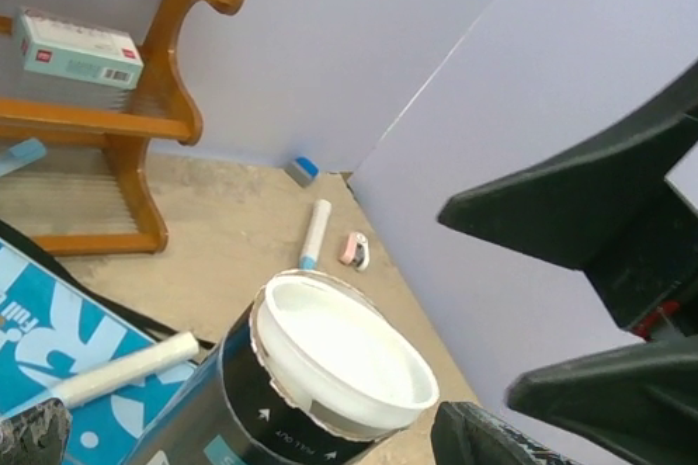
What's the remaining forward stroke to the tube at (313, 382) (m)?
To be level with the tube at (313, 382), the gripper must still advance 0.022 meters.
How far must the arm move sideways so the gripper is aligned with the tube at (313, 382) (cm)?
Laterally, the tube at (313, 382) lies away from the gripper tips by 1.3 centimeters to the right.
